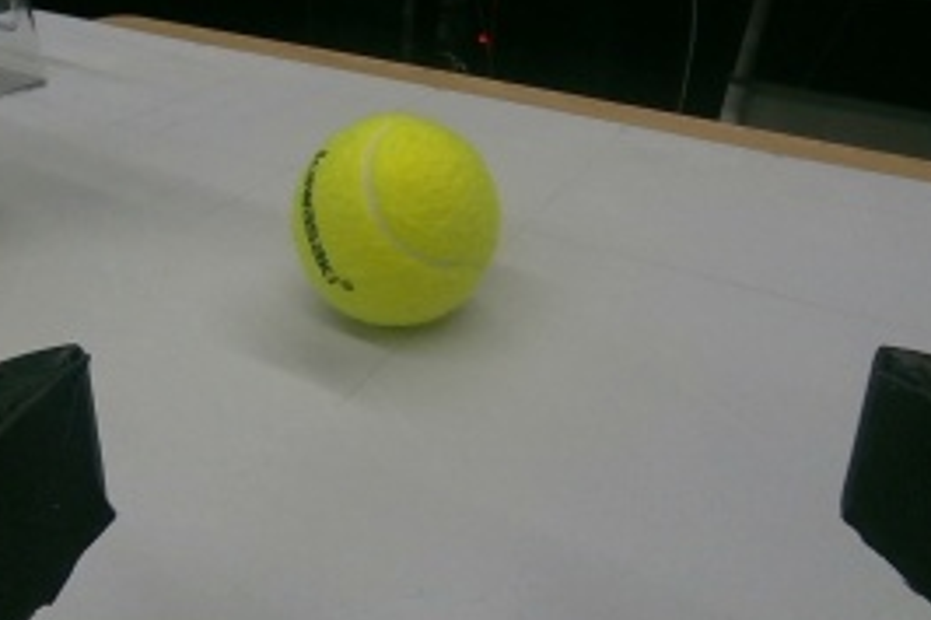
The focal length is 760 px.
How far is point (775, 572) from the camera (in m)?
0.18
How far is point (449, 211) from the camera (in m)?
0.22
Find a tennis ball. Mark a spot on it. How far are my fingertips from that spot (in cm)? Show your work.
Where the fingertips would meet: pixel (467, 408), depth ≈ 11.2 cm
Tennis ball: pixel (397, 218), depth ≈ 21.3 cm
Forward = object depth - fingertip depth = 21.3 - 11.2 = 10.1 cm
Right of the fingertips ≈ -1.2 cm
Down from the fingertips ≈ -4.6 cm
Total distance = sqrt(forward^2 + right^2 + down^2) = sqrt(10.1^2 + (-1.2)^2 + (-4.6)^2) = 11.2 cm
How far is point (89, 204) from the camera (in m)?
0.33
